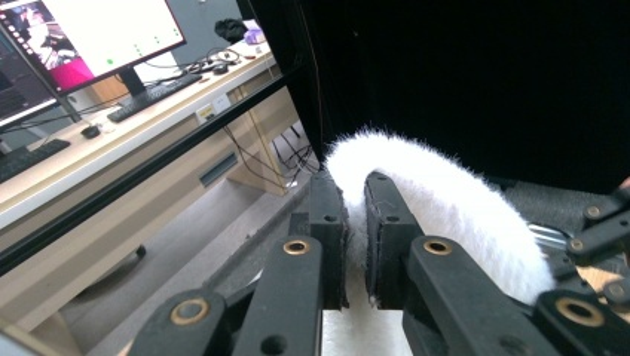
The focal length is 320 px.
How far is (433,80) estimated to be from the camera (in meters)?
1.323

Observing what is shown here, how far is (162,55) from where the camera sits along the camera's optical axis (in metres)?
1.635

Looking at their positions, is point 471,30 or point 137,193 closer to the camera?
point 471,30

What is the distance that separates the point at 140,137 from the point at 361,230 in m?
1.306

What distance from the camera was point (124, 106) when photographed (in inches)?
57.74

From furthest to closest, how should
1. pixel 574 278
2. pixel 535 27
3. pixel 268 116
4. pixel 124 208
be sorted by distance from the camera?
1. pixel 268 116
2. pixel 124 208
3. pixel 535 27
4. pixel 574 278

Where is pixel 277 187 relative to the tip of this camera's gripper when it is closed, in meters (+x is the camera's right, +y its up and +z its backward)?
(-0.228, -0.045, -1.726)

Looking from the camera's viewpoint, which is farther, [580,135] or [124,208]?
[124,208]

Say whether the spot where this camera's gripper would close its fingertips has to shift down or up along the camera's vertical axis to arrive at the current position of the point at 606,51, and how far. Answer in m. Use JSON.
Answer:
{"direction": "up", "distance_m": 0.376}

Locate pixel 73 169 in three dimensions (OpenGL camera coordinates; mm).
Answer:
(-815, 29, -1077)

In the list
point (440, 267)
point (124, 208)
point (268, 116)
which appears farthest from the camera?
point (268, 116)

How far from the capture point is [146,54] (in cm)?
150.0

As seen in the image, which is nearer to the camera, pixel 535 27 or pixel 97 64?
pixel 535 27

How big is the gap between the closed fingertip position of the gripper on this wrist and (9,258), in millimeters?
991

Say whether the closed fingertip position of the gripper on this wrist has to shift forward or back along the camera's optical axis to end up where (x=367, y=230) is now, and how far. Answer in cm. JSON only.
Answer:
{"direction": "back", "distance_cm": 2.0}

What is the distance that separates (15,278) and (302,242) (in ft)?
4.621

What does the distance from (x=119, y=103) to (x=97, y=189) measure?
0.584 m

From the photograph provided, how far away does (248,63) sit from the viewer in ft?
5.123

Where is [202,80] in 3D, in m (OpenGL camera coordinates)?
(-0.527, 0.458, -1.505)

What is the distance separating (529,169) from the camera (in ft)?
4.258

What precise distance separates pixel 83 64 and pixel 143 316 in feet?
3.656

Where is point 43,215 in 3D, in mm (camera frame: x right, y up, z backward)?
(-884, -122, -1041)

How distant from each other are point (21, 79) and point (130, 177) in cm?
75.8

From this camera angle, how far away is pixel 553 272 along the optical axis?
0.176 m

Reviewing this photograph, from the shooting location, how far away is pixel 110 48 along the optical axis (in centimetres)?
139.1

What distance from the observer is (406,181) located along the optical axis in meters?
0.134

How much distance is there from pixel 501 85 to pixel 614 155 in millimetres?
432
